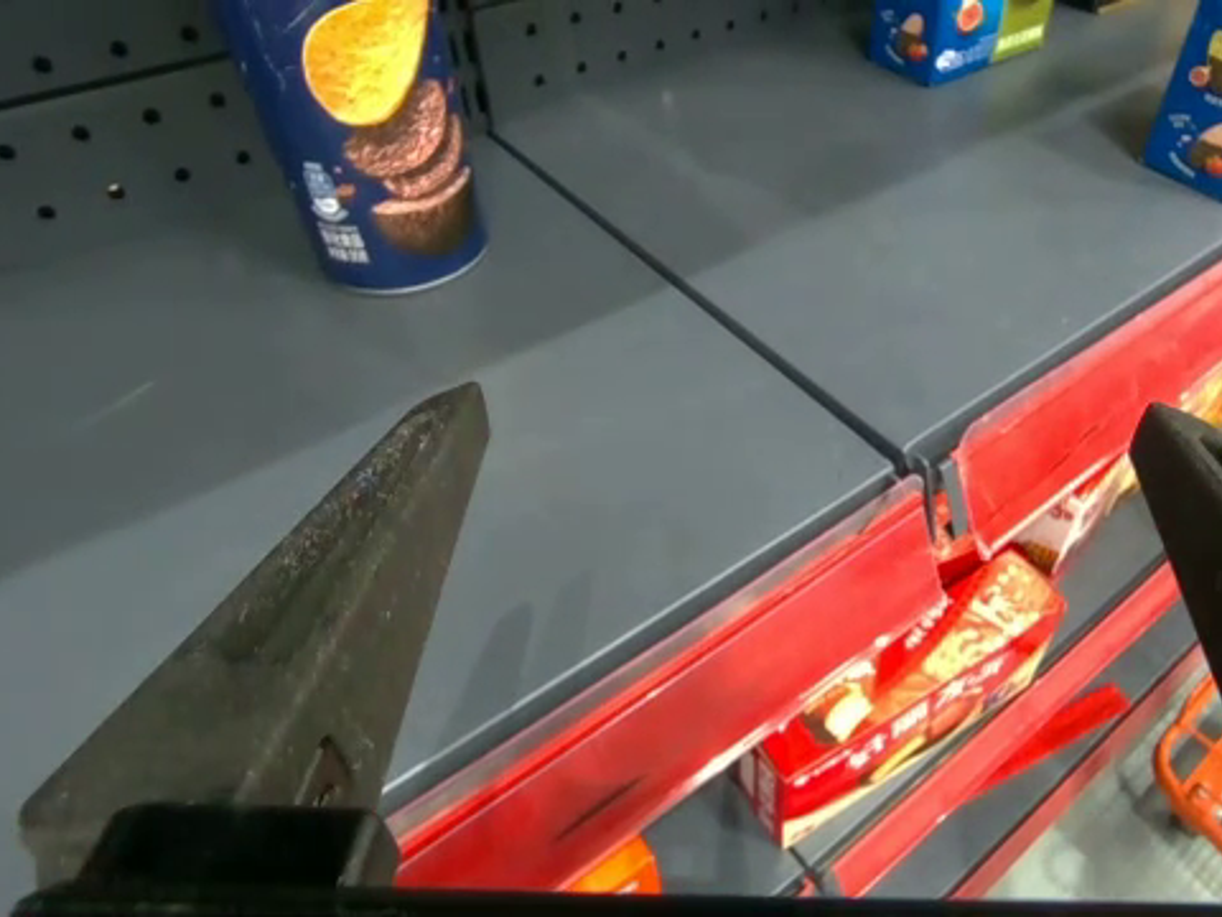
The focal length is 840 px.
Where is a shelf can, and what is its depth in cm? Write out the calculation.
Position in the image: (350, 128)
Edges: (276, 153), (460, 116)
Apparent size = sqrt((460 - 276)^2 + (153 - 116)^2) = 188 px
Actual size: about 5.8 cm
Distance from the camera = focal length * actual size / apparent size = 840 * 5.8 / 188 = 25.9 cm
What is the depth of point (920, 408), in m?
0.262
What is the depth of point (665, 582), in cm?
21.7
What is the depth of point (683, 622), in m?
0.210
